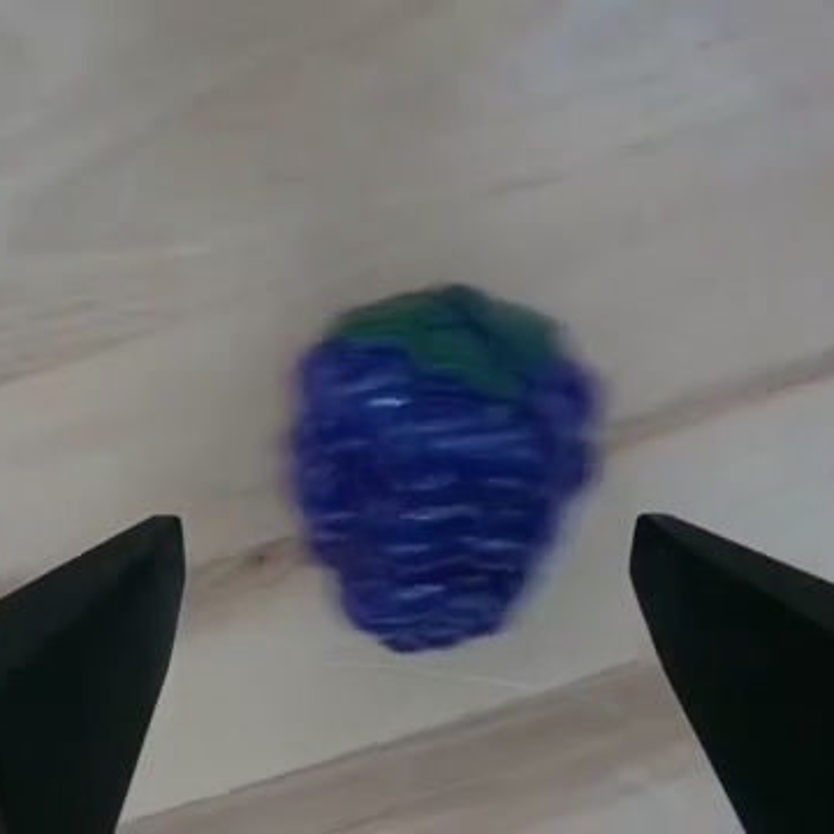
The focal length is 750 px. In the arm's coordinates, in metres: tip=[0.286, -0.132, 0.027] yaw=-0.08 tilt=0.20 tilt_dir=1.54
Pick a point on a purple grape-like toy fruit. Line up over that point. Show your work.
Purple grape-like toy fruit: pixel (445, 392)
Spot straight below the gripper: (415, 554)
Gap right in the picture ≈ 0.003 m
Gap up in the picture ≈ 0.024 m
Picture right, in the arm's axes = (cos(yaw), sin(yaw)) = (cos(-0.08), sin(-0.08)) = (0.997, -0.080)
Picture up, in the arm's axes = (-sin(yaw), cos(yaw)) = (0.080, 0.997)
Move = gap right * picture right + gap up * picture up = 0.003 * (0.997, -0.080) + 0.024 * (0.080, 0.997) = (0.005, 0.024) m
New position = tip + move = (0.286, -0.132) + (0.005, 0.024) = (0.291, -0.108) m
Length of the move = sqrt(0.005^2 + 0.024^2) = 0.025 m
Lined up already (within 0.02 m)? 0.025 >= 0.02, so no
